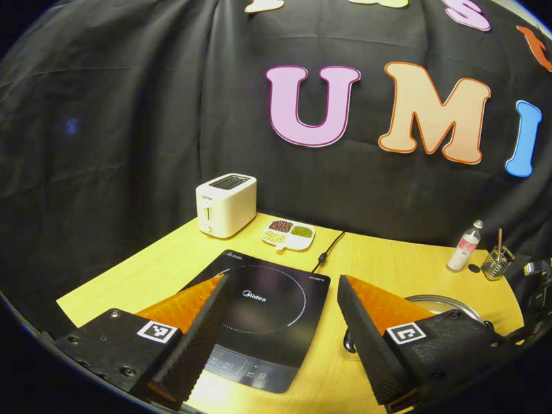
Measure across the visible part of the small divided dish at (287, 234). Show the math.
Actual size ≈ 16.5 cm
Edges: (260, 234), (314, 234)
Size in the image = 314 - 260 = 54 px
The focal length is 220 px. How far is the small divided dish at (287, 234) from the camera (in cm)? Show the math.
Distance = focal length * actual size / size in the image = 220 * 16.5 / 54 = 67.2 cm
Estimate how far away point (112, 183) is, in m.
0.606
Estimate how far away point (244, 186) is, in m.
0.636
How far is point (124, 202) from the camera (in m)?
0.661
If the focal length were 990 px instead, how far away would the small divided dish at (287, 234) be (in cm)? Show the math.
Distance = focal length * actual size / size in the image = 990 * 16.5 / 54 = 302.5 cm
